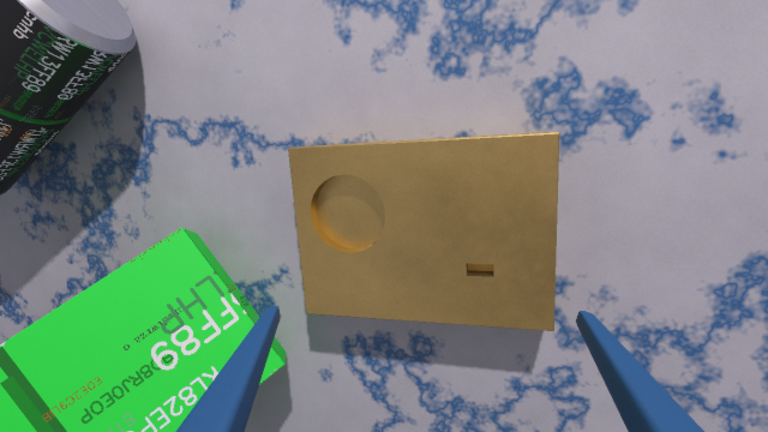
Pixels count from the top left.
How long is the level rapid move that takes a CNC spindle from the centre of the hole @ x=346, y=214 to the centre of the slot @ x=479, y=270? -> 2.4 inches.
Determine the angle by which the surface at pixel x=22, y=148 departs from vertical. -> 4 deg.
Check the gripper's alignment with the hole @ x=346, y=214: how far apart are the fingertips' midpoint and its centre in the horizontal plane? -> 1.8 inches.
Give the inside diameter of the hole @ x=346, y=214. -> 1.4 inches.
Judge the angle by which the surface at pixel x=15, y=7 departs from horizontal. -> 19 deg.
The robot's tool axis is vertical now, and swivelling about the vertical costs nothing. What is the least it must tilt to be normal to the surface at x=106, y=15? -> 90 deg.
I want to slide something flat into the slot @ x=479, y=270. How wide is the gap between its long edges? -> 0.2 inches.
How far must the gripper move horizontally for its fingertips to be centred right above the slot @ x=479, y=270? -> 0.5 inches.
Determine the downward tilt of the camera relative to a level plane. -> 70 deg.
